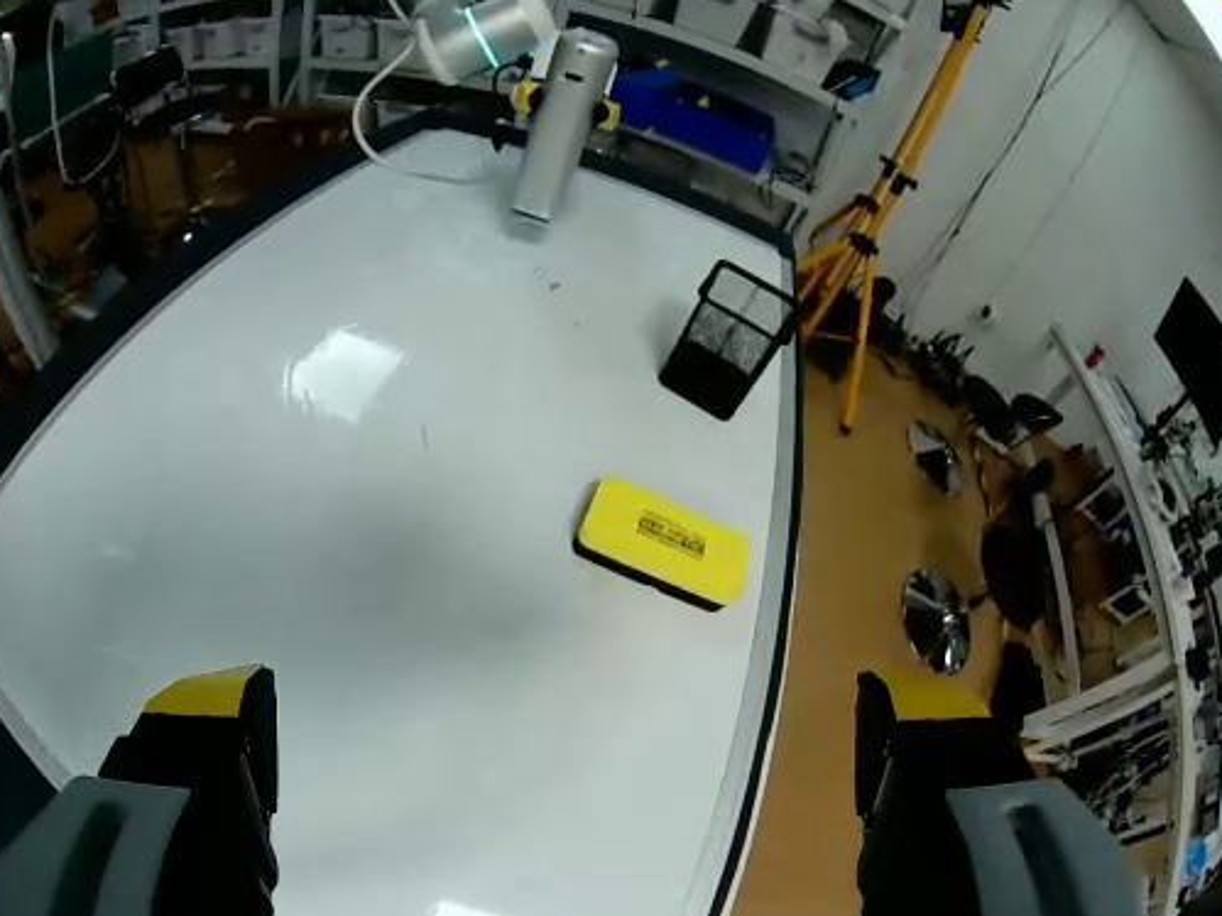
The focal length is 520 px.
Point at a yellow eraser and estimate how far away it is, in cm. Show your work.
Location: (637, 535)
Endpoints: (649, 584), (682, 510)
Apparent size = √((682 − 649)² + (584 − 510)²) = 81 px
Real size ≈ 5.2 cm
Distance = focal length × real size / apparent size = 520 × 5.2 / 81 = 33.4 cm
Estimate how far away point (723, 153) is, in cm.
156.1
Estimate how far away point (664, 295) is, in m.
0.518
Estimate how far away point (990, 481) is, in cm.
183.8
